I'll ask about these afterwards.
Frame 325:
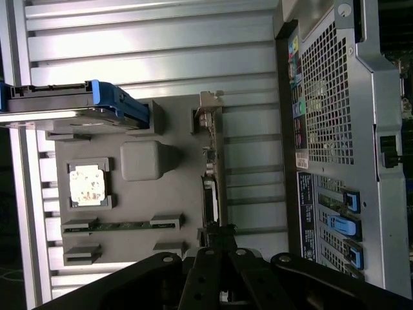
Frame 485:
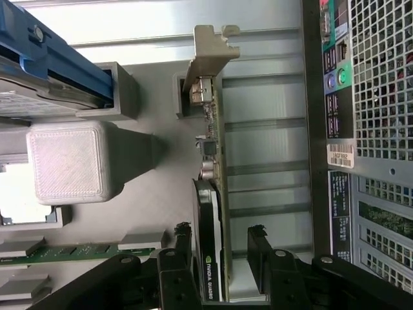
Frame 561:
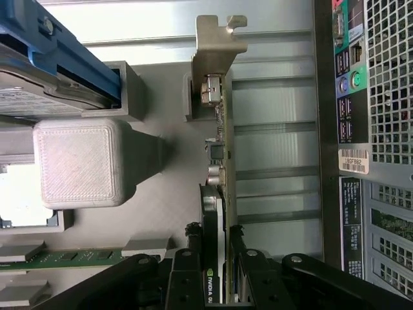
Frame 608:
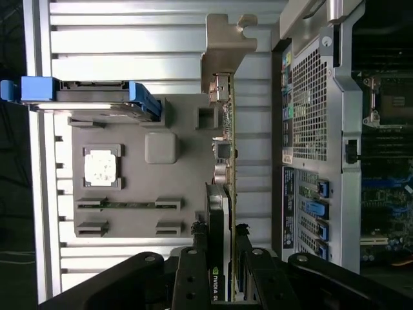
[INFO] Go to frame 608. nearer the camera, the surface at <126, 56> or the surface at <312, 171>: the surface at <312, 171>
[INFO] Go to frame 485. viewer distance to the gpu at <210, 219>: 15 centimetres
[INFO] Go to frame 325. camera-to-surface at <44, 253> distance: 34 centimetres
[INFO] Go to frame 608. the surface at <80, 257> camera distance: 38 centimetres
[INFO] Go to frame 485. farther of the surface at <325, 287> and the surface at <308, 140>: the surface at <308, 140>
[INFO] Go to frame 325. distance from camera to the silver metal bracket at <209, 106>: 20 centimetres
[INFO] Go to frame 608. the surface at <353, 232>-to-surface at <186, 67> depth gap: 16 centimetres
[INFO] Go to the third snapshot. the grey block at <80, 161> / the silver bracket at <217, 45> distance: 8 centimetres
